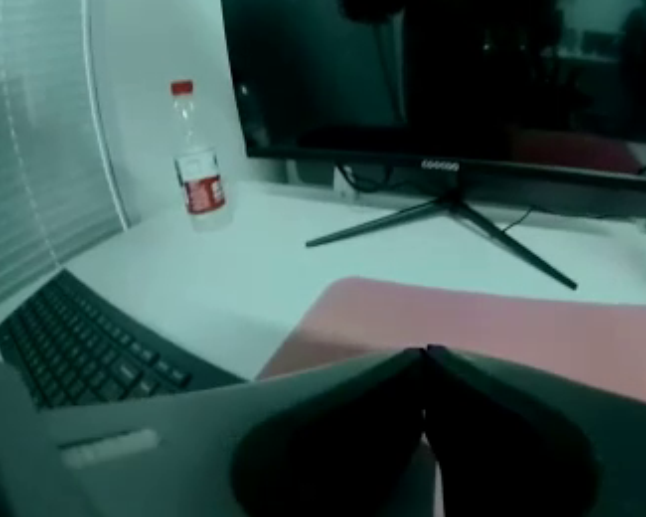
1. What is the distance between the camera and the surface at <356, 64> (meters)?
0.292
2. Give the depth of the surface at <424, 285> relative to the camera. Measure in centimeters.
30.2
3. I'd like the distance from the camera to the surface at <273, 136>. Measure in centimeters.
42.4
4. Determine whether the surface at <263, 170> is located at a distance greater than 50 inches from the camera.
No.
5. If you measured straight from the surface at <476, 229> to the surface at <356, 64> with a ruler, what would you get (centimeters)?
25.9
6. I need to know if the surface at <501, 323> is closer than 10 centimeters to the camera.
No.
